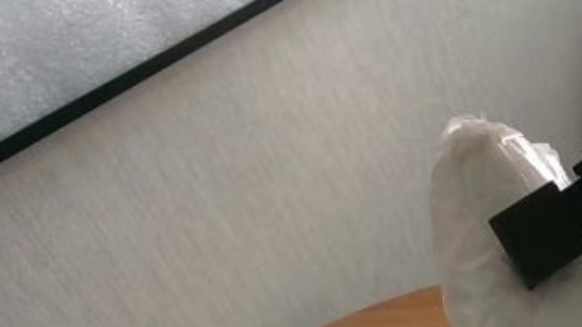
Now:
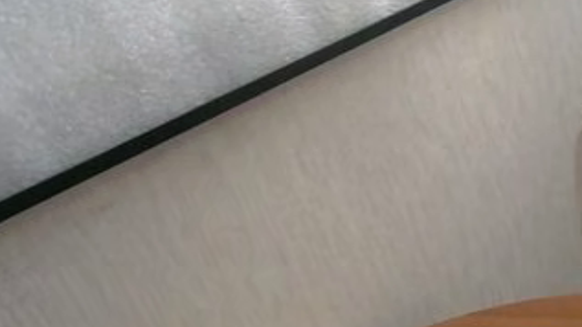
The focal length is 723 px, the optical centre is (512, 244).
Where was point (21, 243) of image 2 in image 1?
out of view
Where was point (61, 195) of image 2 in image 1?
out of view
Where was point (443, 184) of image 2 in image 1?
[323, 178]
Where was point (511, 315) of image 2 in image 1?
[404, 306]
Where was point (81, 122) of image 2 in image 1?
out of view
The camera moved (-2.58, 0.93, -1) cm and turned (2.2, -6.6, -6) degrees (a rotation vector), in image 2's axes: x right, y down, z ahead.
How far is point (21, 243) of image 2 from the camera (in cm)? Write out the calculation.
Match in image 1: out of view, so can't triangulate
Depth by eye: about 46.7 cm
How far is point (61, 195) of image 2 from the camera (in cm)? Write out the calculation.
Match in image 1: out of view, so can't triangulate
Depth by eye: about 48.1 cm
